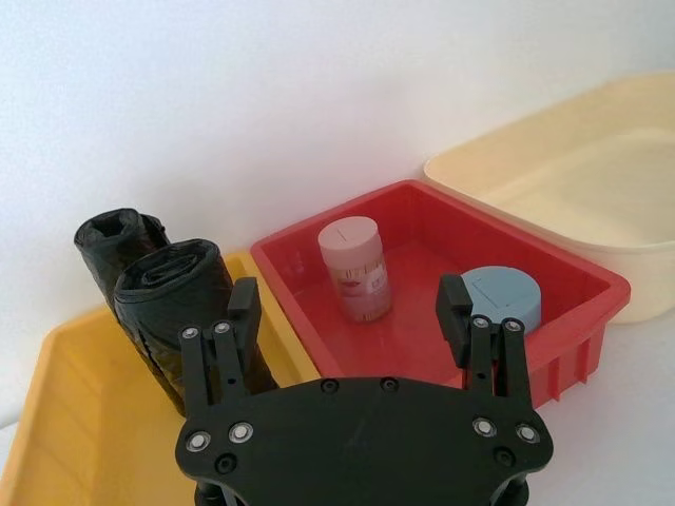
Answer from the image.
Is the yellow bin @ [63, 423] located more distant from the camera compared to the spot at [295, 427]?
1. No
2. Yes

2

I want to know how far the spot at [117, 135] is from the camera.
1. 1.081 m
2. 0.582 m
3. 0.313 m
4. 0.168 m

3

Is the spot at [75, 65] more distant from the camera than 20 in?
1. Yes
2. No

2

